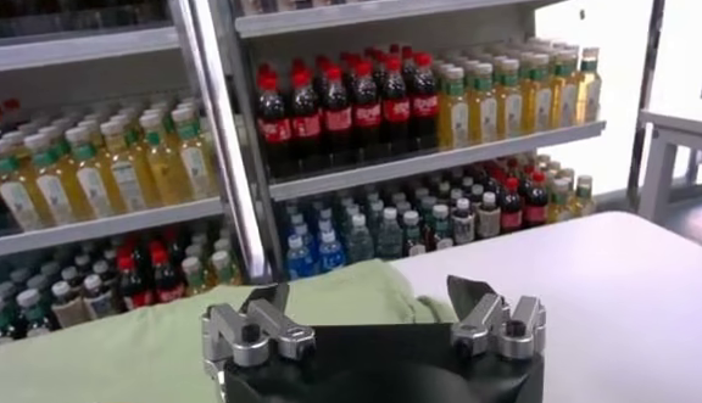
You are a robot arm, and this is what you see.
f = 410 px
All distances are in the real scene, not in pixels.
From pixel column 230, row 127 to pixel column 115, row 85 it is 0.567 m.
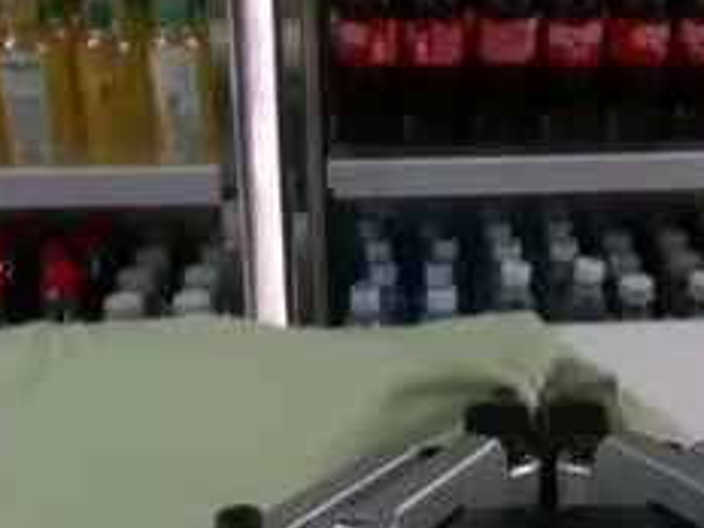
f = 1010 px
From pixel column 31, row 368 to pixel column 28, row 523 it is 0.118 m.
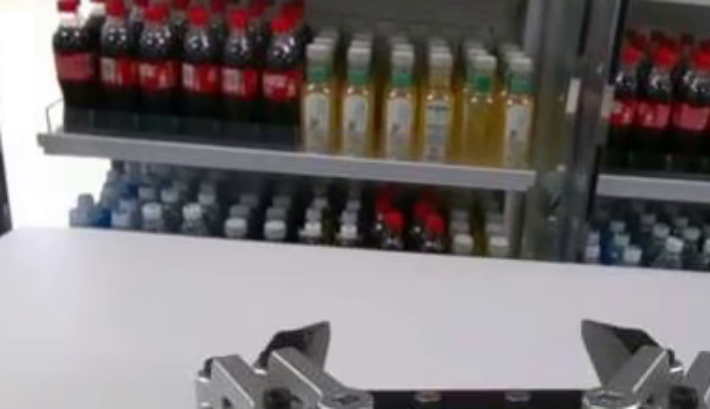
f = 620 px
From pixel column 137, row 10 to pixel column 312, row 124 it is 0.367 m.
